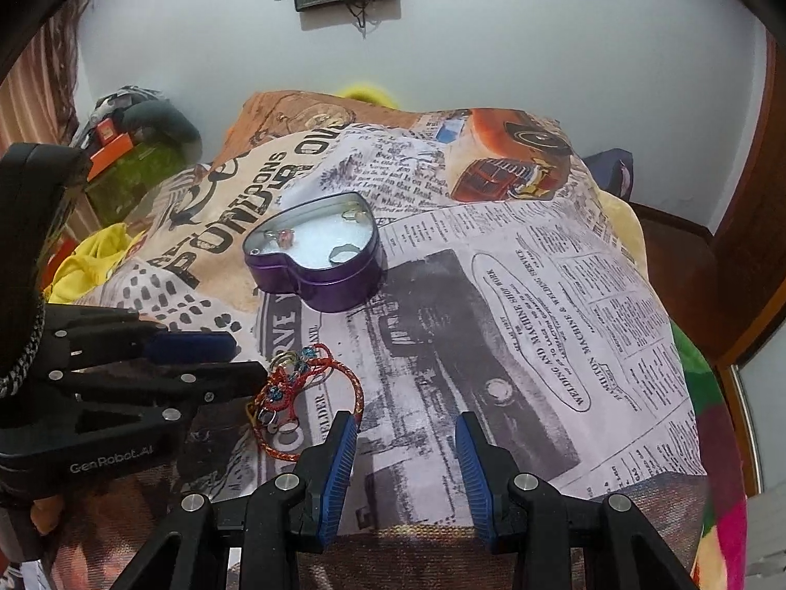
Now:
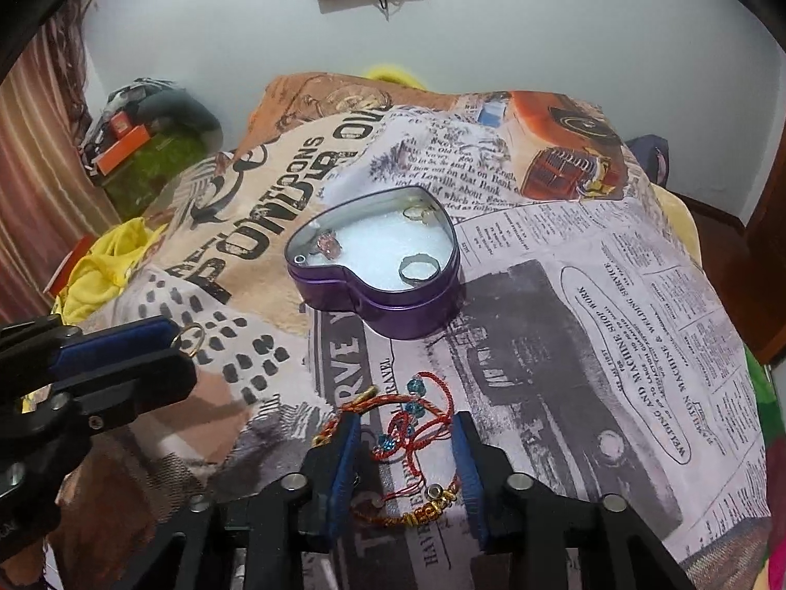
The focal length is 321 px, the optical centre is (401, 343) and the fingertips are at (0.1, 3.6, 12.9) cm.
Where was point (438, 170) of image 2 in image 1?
[378, 180]
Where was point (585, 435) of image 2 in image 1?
[474, 380]
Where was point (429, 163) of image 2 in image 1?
[372, 173]
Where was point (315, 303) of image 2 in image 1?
[265, 287]
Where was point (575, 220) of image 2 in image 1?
[497, 217]
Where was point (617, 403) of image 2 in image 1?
[512, 359]
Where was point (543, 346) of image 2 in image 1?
[445, 314]
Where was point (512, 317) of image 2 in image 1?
[422, 293]
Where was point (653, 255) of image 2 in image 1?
[570, 243]
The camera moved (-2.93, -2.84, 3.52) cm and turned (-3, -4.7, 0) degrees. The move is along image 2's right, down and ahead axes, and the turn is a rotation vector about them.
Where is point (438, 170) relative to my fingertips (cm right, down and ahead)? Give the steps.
In image 1: (378, 180)
Lens distortion: too large to triangulate
Estimated depth ≈ 23.1 cm
Right of the camera ≈ 3.0 cm
Down from the camera ≈ -13.9 cm
Offset = (right, down, depth) - fingertips = (3.0, -13.9, 23.1) - (0.1, 3.6, 12.9) = (2.9, -17.5, 10.2) cm
If I closed now, would that point be between the fingertips? no
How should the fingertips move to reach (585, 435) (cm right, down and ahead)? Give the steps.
In image 1: (474, 380)
Lens distortion: too large to triangulate
Estimated depth ≈ 11.6 cm
Right of the camera ≈ 7.8 cm
Down from the camera ≈ 3.9 cm
Offset = (right, down, depth) - fingertips = (7.8, 3.9, 11.6) - (0.1, 3.6, 12.9) = (7.7, 0.3, -1.3) cm
If I closed now, would that point be between the fingertips? no
